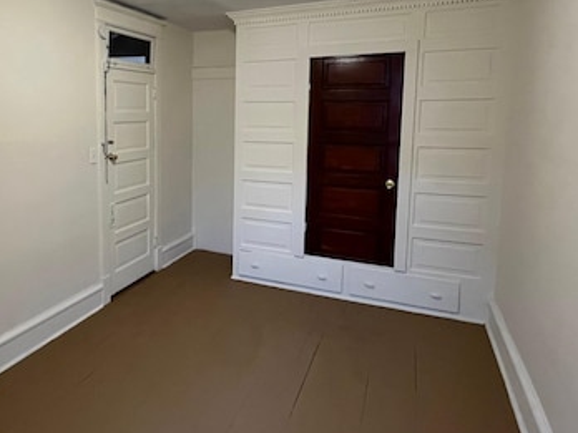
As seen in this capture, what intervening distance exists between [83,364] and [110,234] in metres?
1.09

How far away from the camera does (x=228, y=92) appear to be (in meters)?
4.37

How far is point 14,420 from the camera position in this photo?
6.77 ft

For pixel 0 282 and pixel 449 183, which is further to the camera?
pixel 449 183

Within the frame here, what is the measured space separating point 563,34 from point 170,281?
327 cm

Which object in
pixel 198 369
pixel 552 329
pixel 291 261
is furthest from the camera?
pixel 291 261

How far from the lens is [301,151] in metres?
3.67

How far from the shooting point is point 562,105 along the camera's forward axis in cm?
214

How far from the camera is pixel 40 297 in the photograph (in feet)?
8.76

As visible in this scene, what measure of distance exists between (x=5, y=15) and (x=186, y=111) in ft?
7.61

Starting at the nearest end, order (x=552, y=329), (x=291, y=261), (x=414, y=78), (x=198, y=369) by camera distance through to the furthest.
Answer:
(x=552, y=329)
(x=198, y=369)
(x=414, y=78)
(x=291, y=261)

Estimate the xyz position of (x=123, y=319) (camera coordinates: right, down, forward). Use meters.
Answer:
(-1.27, 0.77, 3.16)

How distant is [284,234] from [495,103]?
6.10ft

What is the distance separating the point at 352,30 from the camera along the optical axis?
335 cm

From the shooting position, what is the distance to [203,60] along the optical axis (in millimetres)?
4315

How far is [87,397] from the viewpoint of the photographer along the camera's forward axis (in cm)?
230

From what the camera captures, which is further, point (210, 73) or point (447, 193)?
point (210, 73)

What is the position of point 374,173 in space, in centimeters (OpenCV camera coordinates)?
(63, -37, 359)

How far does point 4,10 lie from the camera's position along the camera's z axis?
2.07m

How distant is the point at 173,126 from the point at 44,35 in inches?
70.2

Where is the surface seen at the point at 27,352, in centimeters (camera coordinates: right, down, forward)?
(-170, 88, 259)

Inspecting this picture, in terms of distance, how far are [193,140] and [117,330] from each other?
2.29 m
